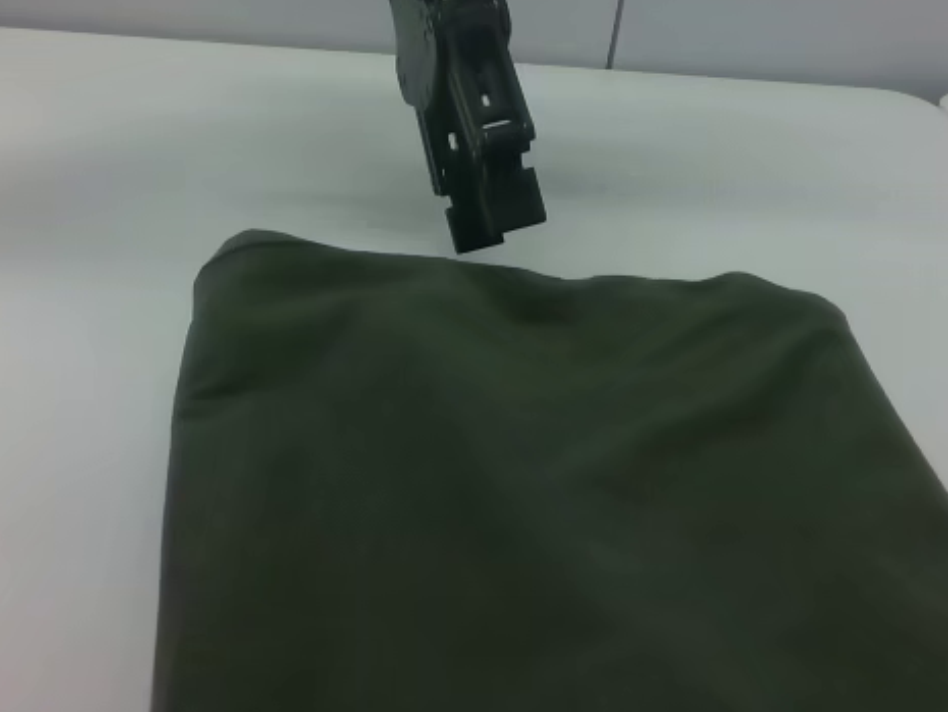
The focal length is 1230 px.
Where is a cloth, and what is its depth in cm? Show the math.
Pixel: (494, 513)
Endpoints: (168, 495), (946, 495)
Size in the image = 946 − 168 = 778 px
Real size ≈ 23.8 cm
Distance from the camera = focal length × real size ÷ size in the image = 1230 × 23.8 ÷ 778 = 37.6 cm
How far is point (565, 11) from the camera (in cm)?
78.5
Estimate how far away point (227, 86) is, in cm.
68.8
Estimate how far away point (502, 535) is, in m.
0.347
